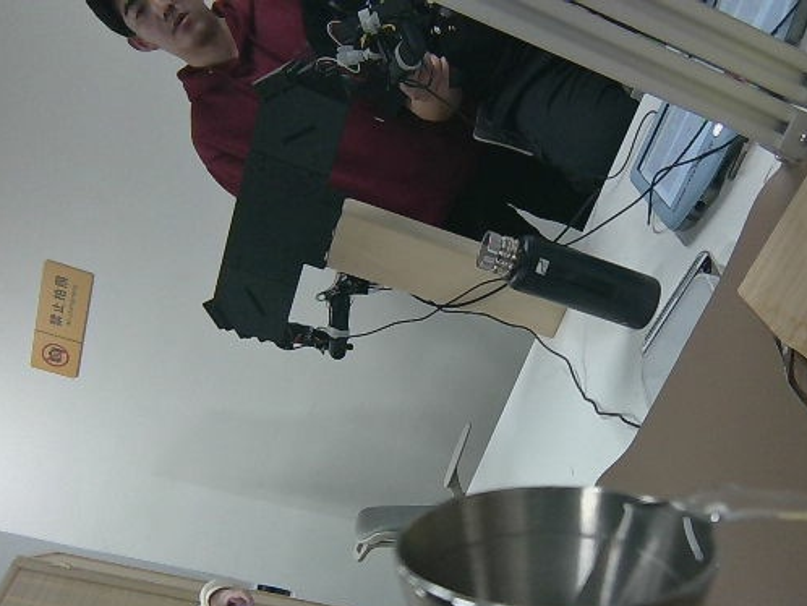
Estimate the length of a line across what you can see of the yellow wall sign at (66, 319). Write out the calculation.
Actual size ≈ 15.9 cm
Edge pixels: (37, 315), (86, 323)
Size in pixels = √((86 − 37)² + (323 − 315)²) = 50 px
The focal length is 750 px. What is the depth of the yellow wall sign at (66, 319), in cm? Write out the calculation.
Depth = focal length × actual size ÷ size in pixels = 750 × 15.9 ÷ 50 = 238.5 cm
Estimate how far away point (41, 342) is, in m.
2.531
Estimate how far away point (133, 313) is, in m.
2.526
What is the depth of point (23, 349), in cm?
253.9
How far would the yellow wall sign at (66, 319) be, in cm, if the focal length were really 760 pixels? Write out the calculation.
Depth = focal length × actual size ÷ size in pixels = 760 × 15.9 ÷ 50 = 241.7 cm
